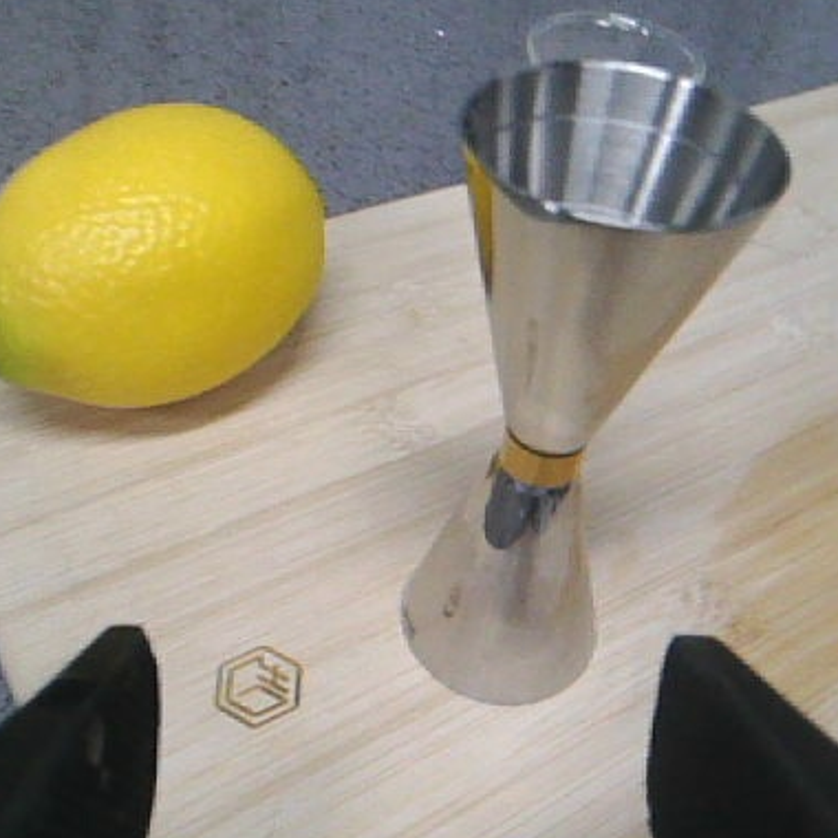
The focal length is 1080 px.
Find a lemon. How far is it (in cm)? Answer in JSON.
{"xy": [146, 254], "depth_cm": 22.8}
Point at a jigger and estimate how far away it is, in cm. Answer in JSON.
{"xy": [622, 177], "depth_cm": 16.8}
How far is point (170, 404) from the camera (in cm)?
27.0
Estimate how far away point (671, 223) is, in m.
0.165
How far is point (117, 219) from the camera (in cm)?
22.8
